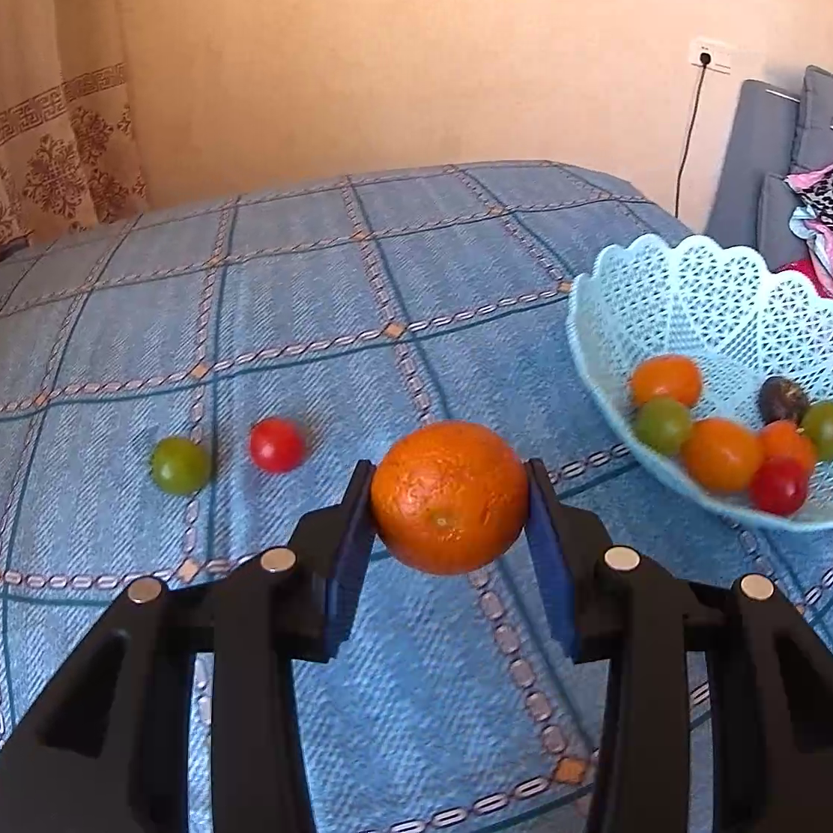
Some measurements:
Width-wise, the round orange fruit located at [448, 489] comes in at 3.7 cm.
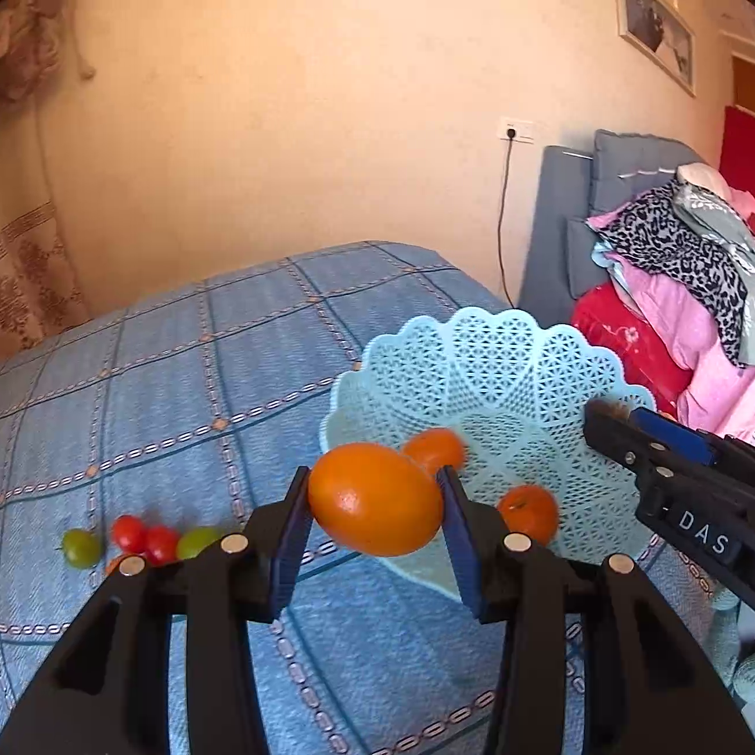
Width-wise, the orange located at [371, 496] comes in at 4.3 cm.
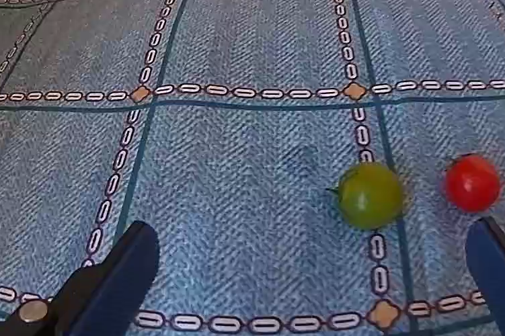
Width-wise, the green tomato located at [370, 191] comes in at 2.8 cm.
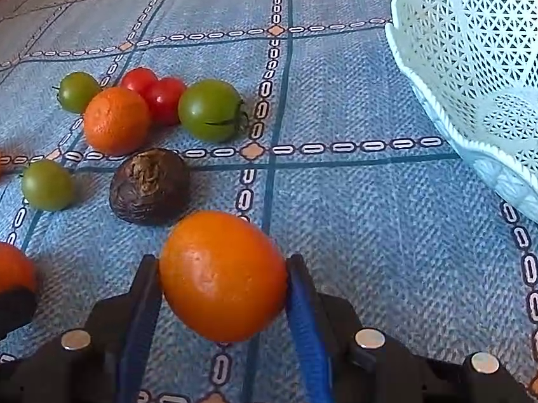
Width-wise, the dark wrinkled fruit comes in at 3.8 cm.
